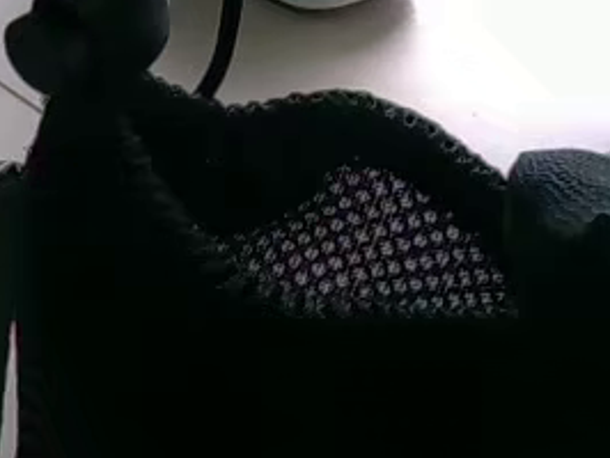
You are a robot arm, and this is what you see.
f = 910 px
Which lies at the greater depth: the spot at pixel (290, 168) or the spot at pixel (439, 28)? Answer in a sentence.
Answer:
The spot at pixel (439, 28) lies farther out.
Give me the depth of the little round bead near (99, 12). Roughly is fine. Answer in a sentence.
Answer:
That's 109 mm.
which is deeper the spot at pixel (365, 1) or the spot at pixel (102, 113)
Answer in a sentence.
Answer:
The spot at pixel (365, 1), it's more distant.
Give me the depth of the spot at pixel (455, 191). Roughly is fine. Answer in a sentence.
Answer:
Its depth is about 112 mm.
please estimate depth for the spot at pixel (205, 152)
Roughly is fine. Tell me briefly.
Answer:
113 mm from the camera.
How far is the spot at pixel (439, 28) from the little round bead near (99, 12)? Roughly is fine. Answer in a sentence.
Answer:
It comes to 371 mm.
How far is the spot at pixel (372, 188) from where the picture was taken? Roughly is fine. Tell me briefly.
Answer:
Close to 114 mm.
